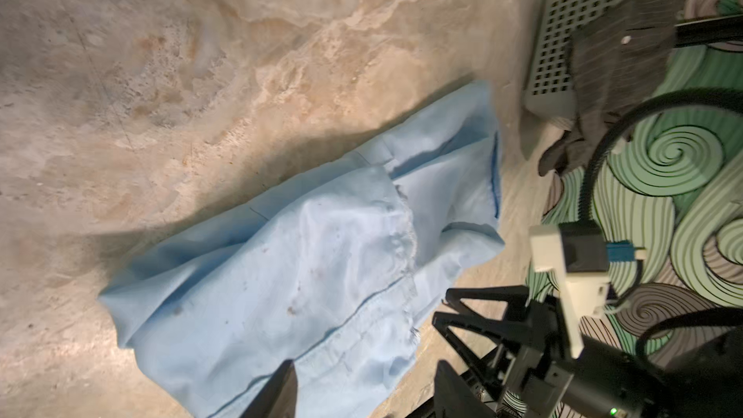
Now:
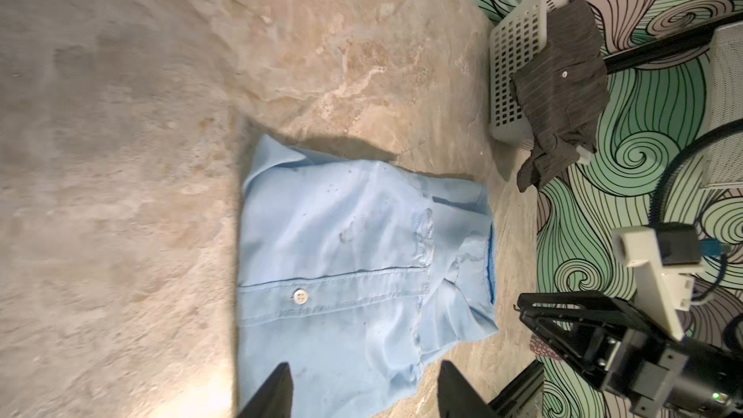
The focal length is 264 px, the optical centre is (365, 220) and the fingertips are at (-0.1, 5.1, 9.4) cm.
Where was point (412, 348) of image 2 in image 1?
[403, 348]
